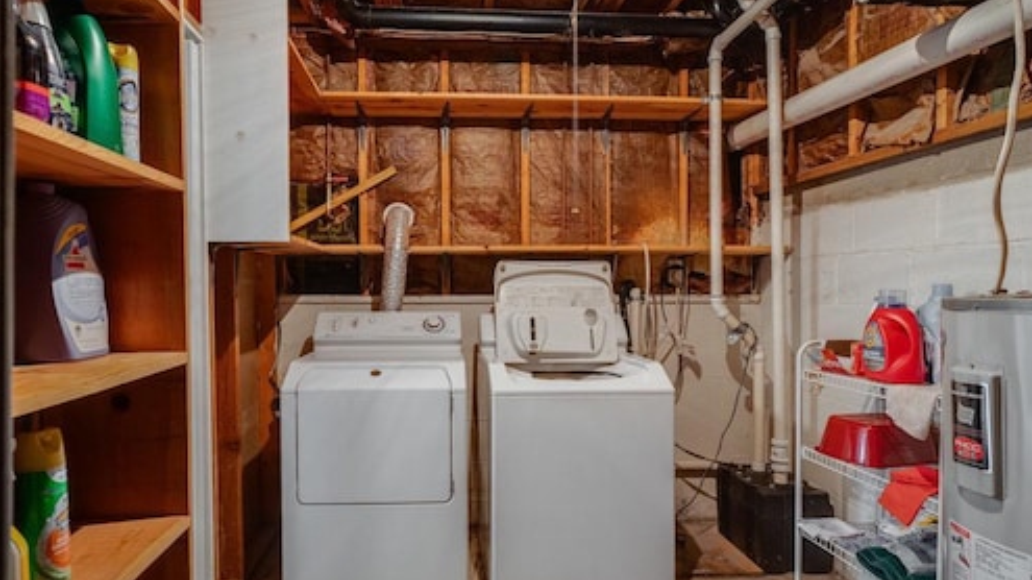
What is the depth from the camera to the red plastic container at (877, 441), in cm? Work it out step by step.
Edges: (819, 442), (937, 448)
Physical size across the view ~ 36.1 cm
Size in pixels = sqrt((937 - 819)**2 + (448 - 442)**2) = 118 px
Focal length ~ 590 px
Distance = focal length * physical size / size in pixels = 590 * 36.1 / 118 = 180.5 cm
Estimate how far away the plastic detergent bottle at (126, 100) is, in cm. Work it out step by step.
Edges: (123, 43), (138, 161)
Physical size across the view ~ 20.5 cm
Size in pixels = sqrt((138 - 123)**2 + (161 - 43)**2) = 119 px
Distance = focal length * physical size / size in pixels = 590 * 20.5 / 119 = 101.6 cm
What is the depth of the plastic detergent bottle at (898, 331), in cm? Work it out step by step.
Edges: (893, 290), (893, 384)
Physical size across the view ~ 27.9 cm
Size in pixels = 384 - 290 = 94 px
Distance = focal length * physical size / size in pixels = 590 * 27.9 / 94 = 175.1 cm
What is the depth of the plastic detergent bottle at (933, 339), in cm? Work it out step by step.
Edges: (946, 282), (929, 382)
Physical size across the view ~ 30.0 cm
Size in pixels = sqrt((946 - 929)**2 + (382 - 282)**2) = 101 px
Distance = focal length * physical size / size in pixels = 590 * 30.0 / 101 = 175.2 cm
